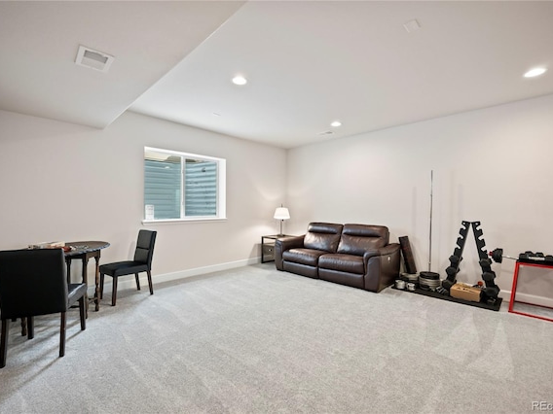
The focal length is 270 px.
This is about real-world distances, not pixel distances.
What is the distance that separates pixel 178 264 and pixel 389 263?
341cm

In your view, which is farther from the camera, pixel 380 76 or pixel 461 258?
pixel 461 258

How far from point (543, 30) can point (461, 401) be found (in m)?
2.80

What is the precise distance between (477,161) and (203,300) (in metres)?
4.25

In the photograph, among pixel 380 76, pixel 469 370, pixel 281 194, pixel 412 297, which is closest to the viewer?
pixel 469 370

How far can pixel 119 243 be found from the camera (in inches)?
156

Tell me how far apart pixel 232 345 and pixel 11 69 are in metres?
2.93

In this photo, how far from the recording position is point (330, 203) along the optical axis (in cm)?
560

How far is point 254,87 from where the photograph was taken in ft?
10.3

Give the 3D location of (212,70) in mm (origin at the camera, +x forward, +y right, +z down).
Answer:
(2735, -639, -1380)

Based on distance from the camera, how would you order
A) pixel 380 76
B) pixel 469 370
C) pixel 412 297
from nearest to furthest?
pixel 469 370
pixel 380 76
pixel 412 297

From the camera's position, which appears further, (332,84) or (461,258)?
(461,258)

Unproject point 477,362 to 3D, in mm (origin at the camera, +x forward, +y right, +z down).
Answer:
(2058, 1570, 1218)

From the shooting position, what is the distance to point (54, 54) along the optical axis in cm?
202

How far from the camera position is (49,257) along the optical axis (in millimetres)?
2196

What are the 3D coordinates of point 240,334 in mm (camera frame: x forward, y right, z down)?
(2574, -334, 1219)

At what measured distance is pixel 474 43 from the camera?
2.23m

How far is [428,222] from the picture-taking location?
4237 mm

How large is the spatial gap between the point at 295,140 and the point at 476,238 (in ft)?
11.8

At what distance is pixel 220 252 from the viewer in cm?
516

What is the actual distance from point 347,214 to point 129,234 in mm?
3811

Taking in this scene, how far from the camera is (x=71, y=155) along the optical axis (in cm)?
360

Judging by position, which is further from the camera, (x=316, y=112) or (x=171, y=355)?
(x=316, y=112)
